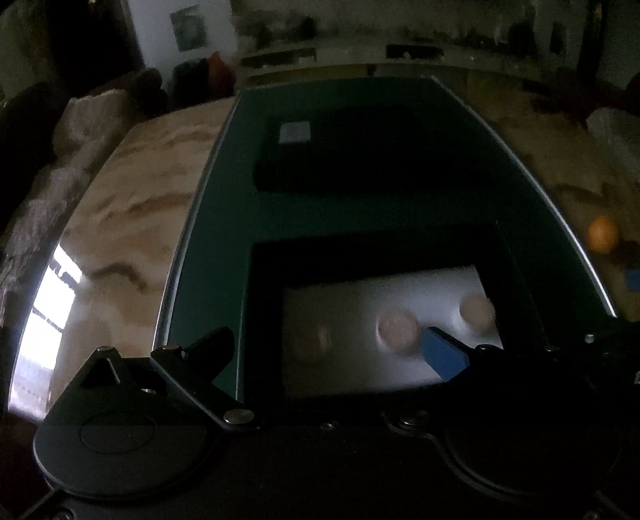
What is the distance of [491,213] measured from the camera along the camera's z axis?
368 millimetres

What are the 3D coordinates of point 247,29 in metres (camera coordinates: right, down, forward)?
(-0.510, -1.474, 1.465)

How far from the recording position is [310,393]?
245 millimetres

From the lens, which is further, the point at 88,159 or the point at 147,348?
the point at 88,159

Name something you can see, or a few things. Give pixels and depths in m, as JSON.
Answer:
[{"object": "dark green mat", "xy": [224, 240], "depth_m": 0.370}, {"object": "marbled tabletop", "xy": [132, 208], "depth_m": 0.454}, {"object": "white label", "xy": [295, 132], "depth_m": 0.433}]

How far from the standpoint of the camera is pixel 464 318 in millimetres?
252

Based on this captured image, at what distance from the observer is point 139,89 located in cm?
103.8

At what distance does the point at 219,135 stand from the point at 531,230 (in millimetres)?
588

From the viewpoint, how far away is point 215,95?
65.43 inches

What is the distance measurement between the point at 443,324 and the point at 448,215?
6.30 inches

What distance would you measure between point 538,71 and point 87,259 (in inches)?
108.06

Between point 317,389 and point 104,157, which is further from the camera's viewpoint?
point 104,157

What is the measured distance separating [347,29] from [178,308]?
2088 mm

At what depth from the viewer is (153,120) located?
0.718 metres

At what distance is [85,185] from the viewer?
0.751 meters

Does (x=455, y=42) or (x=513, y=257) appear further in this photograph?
(x=455, y=42)

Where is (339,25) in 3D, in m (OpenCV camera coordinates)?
(0.087, -1.577, 1.575)

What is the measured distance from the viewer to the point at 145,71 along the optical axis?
3.593ft
